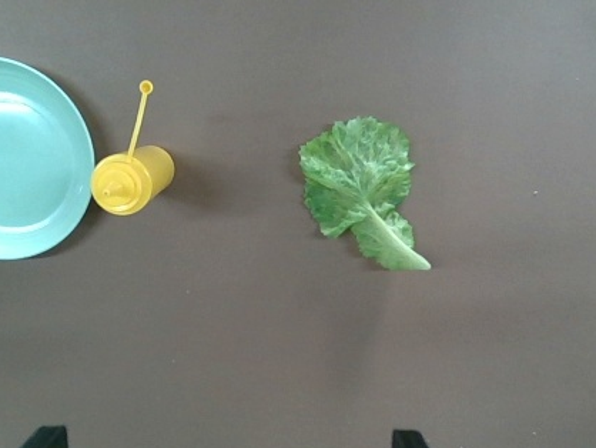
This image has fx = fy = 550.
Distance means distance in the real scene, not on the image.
(1) Any idea how far the spot at pixel [526, 281] is from the spot at pixel [391, 214]? Reply in plain English.
Solution: ~0.171 m
(2) Camera-to-spot at pixel [218, 223] range? Reply in plain English.
Solution: Approximately 0.577 m.
(3) The spot at pixel [255, 189] is how far from the camera? Reply in plain English.
Solution: 0.573 m.
